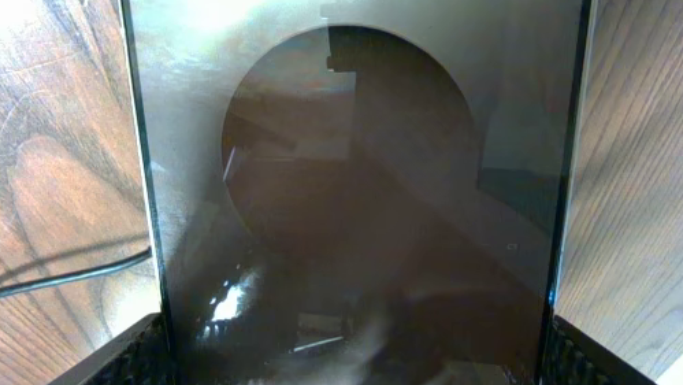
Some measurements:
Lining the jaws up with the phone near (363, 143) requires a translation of zero centimetres to the right and four centimetres up.
